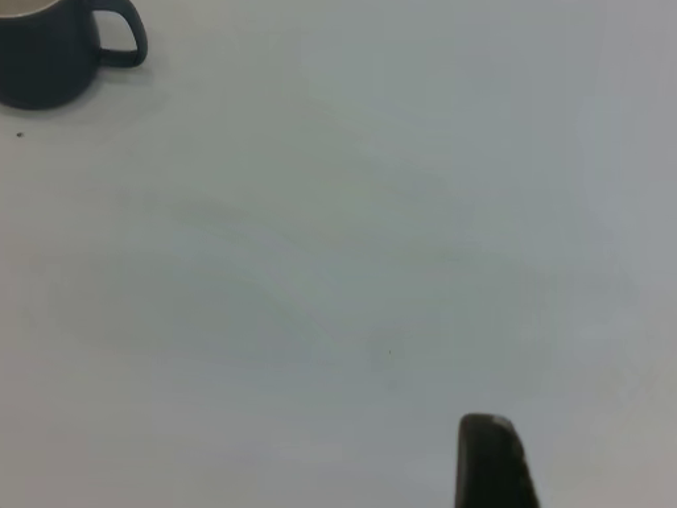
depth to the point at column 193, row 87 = 60.3 cm.
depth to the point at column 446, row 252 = 55.5 cm.
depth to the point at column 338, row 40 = 64.3 cm.
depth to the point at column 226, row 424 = 47.8 cm.
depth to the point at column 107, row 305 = 50.8 cm.
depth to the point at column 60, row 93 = 56.8 cm.
